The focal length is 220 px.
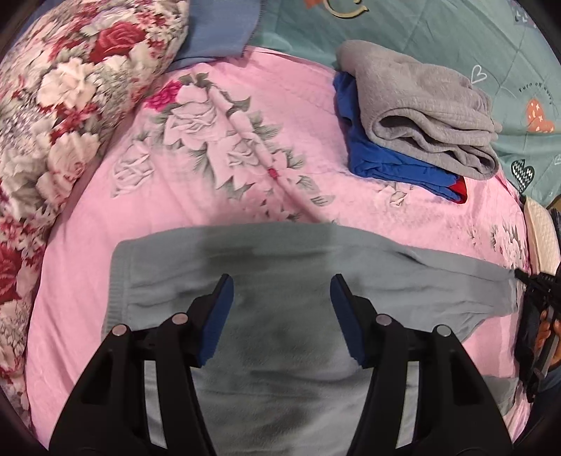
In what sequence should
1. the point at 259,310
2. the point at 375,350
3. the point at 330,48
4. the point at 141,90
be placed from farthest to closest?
1. the point at 330,48
2. the point at 141,90
3. the point at 259,310
4. the point at 375,350

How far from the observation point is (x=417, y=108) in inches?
6.01

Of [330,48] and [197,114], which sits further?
[330,48]

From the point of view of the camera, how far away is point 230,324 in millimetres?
138

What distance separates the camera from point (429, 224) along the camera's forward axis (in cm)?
22.4

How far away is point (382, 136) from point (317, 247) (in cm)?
13.5

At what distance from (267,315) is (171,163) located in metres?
0.166

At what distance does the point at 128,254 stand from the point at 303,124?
0.765 feet

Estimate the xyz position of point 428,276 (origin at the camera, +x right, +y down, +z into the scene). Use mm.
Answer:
(166, 60, 194)

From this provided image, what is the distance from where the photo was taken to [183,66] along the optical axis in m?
0.254

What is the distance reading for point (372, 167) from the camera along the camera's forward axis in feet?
0.697

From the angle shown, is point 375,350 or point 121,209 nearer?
point 375,350

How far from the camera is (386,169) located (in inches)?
8.46

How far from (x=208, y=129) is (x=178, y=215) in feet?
0.349

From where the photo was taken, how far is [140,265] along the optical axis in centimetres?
13.4

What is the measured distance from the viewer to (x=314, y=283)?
0.532 ft

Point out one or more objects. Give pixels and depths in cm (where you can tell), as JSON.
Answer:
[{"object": "rolled floral quilt", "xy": [52, 105]}, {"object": "pink floral bedsheet", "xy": [175, 196], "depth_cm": 17.9}, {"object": "teal blanket", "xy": [455, 27]}]

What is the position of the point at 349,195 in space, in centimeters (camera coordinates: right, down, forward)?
(7.1, -2.8, 21.4)
